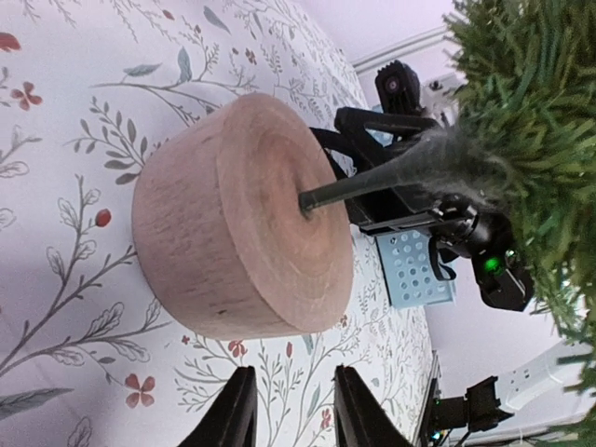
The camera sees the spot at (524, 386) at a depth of 356 mm.
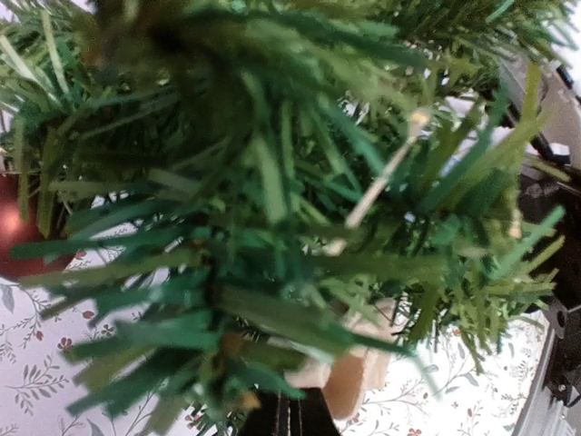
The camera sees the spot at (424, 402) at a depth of 269 mm.
